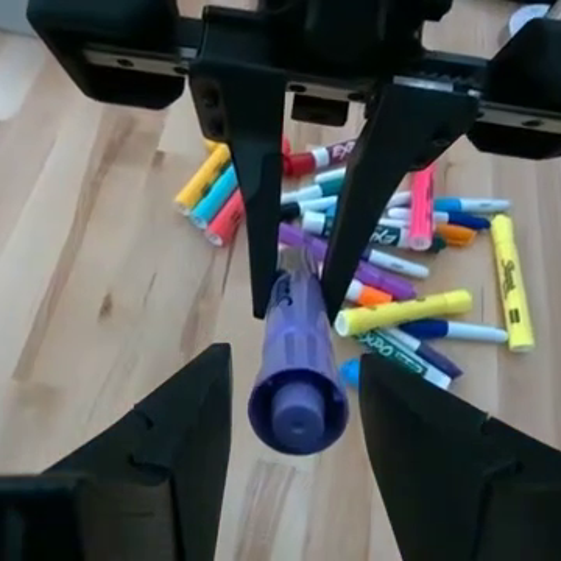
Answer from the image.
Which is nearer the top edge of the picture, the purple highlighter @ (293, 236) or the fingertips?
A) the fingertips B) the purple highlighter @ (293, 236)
B
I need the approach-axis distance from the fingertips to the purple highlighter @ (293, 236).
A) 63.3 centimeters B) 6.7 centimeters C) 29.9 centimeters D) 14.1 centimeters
C
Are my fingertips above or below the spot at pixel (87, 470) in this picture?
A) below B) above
B
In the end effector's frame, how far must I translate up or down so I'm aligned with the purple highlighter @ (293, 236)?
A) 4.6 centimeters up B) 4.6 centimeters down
B
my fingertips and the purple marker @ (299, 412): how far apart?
1.9 centimeters
